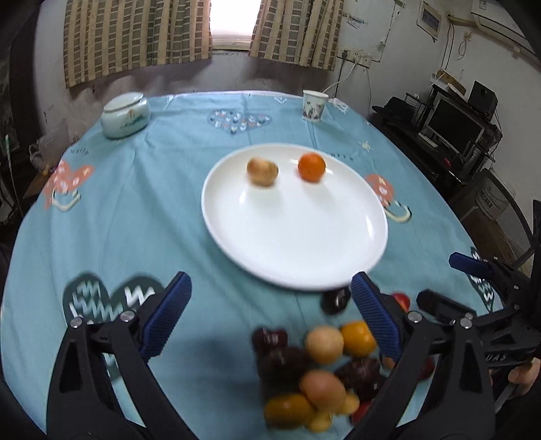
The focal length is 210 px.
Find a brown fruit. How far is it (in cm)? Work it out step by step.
Pixel: (262, 172)
Endpoints: (246, 169), (277, 177)
Apparent size = √((277 - 246)² + (177 - 169)²) = 32 px
Real size ≈ 4.5 cm
Distance = focal length × real size / apparent size = 210 × 4.5 / 32 = 29.5 cm
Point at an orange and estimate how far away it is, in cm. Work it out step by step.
Pixel: (312, 167)
Endpoints: (311, 152), (311, 183)
Apparent size = 183 - 152 = 31 px
Real size ≈ 5.0 cm
Distance = focal length × real size / apparent size = 210 × 5.0 / 31 = 33.9 cm
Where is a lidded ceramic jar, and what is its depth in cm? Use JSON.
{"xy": [126, 115], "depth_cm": 34.2}
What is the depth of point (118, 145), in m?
0.353
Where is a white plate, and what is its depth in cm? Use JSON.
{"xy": [298, 237], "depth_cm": 25.8}
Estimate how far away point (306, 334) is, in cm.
18.1
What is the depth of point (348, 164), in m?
0.403
